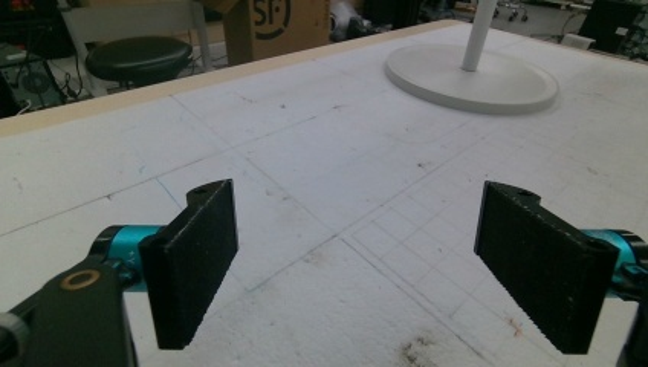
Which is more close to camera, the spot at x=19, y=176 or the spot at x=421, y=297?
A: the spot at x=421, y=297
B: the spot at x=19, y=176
A
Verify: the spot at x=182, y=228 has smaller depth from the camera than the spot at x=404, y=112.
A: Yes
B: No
A
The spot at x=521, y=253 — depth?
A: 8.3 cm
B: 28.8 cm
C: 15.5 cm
A
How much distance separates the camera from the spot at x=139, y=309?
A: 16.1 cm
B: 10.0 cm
A
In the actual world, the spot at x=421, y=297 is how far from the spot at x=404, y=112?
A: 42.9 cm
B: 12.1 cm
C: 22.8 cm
C
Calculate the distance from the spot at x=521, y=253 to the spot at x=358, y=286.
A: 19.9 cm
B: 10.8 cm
B
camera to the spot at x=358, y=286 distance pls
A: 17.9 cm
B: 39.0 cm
A
